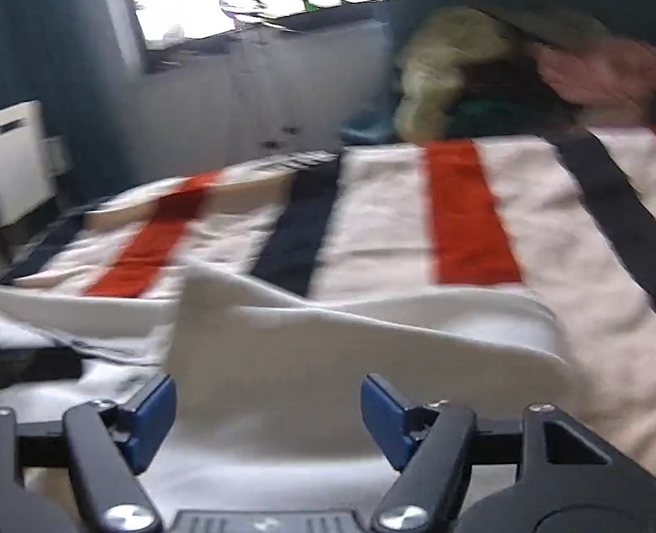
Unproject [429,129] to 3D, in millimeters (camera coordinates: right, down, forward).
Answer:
(303, -399, 1327)

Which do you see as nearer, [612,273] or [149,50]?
[612,273]

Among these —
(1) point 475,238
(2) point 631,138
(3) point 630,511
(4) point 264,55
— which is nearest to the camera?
(3) point 630,511

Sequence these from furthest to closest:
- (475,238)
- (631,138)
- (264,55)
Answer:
(264,55) → (631,138) → (475,238)

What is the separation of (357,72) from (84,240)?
4.394 ft

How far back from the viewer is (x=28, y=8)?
5.112 ft

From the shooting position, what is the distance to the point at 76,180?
1.891 meters

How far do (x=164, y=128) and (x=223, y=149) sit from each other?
11.03 inches

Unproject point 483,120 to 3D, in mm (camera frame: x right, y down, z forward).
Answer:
(443, -406, 1230)

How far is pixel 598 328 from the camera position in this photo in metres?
0.318

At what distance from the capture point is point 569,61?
116.1cm

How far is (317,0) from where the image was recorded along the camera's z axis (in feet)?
5.661

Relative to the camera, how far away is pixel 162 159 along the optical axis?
76.76 inches

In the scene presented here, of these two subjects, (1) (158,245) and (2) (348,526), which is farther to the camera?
(1) (158,245)

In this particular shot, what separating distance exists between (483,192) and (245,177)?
1.182ft

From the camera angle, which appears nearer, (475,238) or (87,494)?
(87,494)

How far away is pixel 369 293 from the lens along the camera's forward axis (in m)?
0.452

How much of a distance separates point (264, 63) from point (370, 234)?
1.376m

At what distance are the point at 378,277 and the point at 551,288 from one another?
173 millimetres

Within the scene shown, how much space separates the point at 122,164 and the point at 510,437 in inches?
82.59

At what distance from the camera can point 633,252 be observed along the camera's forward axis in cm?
39.9

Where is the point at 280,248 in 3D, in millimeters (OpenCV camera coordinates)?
(-57, -22, 567)

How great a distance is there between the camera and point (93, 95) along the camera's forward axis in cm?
174.4
